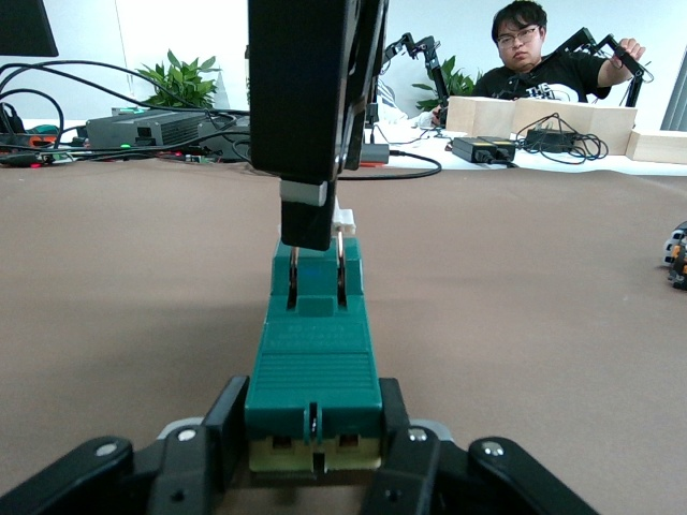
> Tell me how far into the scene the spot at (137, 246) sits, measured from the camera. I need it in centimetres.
31.7
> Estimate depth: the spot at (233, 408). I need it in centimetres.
13.7
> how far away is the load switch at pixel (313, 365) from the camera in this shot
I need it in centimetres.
14.5
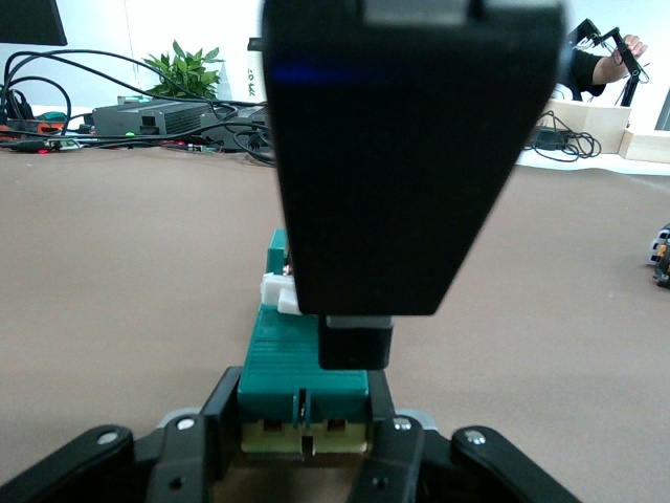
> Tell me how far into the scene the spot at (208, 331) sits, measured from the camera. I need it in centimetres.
20.6
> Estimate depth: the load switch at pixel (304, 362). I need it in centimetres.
14.2
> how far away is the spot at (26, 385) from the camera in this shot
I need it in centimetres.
16.7
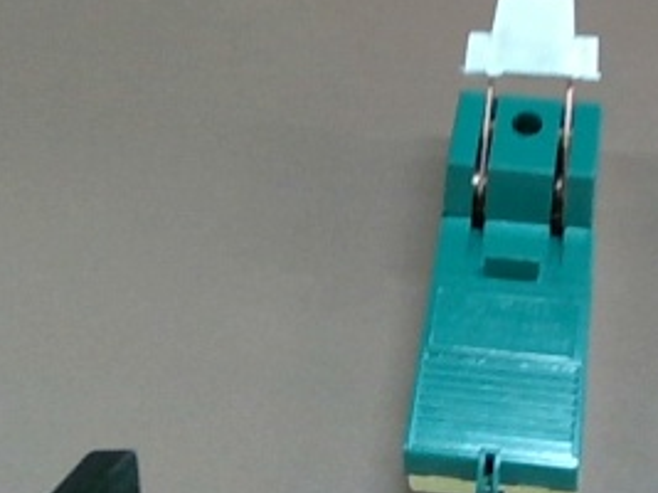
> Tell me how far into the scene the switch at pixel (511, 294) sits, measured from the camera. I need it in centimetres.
24.9
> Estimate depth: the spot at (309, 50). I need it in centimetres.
34.8
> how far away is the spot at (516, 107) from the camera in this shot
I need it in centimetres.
26.0
